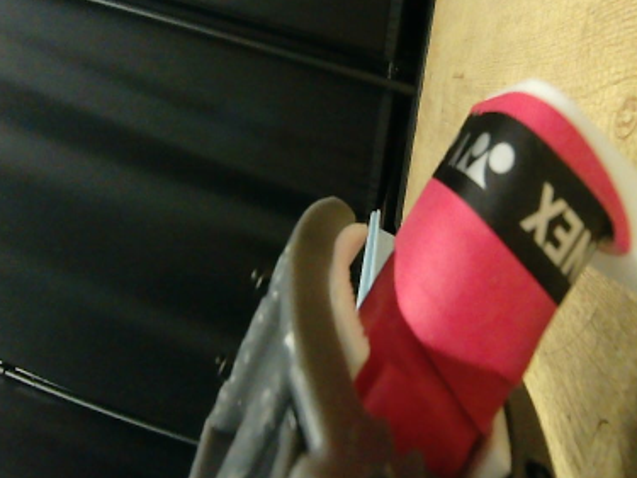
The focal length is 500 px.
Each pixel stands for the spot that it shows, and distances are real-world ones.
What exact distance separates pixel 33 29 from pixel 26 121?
129 millimetres

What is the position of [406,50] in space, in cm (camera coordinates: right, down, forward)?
(10.5, -22.5, 57.2)

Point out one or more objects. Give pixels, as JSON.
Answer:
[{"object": "red handle", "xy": [503, 278]}]

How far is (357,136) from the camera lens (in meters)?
0.635

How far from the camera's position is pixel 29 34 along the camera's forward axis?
642mm

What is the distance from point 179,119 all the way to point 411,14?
32.5 cm

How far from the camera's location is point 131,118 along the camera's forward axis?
2.178 ft

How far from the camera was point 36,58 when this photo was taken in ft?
2.145

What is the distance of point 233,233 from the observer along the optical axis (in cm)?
73.3

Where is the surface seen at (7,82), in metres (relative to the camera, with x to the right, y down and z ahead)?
(-0.414, -0.209, 0.681)

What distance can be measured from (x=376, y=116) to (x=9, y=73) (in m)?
0.489

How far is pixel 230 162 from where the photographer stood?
676 mm

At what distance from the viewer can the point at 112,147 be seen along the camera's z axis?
69.2cm

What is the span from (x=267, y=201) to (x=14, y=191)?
1.246 feet

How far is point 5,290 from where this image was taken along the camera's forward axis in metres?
0.869
